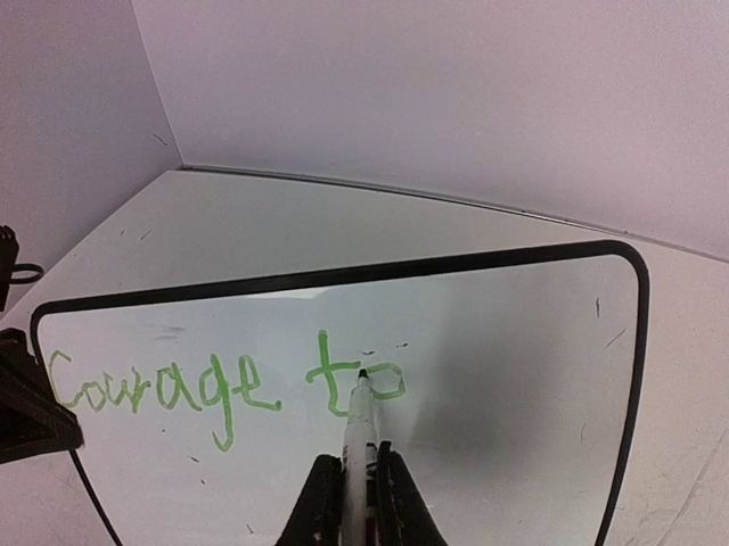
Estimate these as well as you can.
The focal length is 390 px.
i need the depth for point (367,74)
(in m) Looks like 0.485 meters.
i need the depth for point (378,114)
(in m) Looks like 0.521 meters.
i need the depth for point (403,90)
(in m) Looks like 0.480 meters.
i need the depth for point (306,379)
(in m) Looks like 0.145 meters.
i need the depth for point (606,256)
(in m) Looks like 0.130 meters.
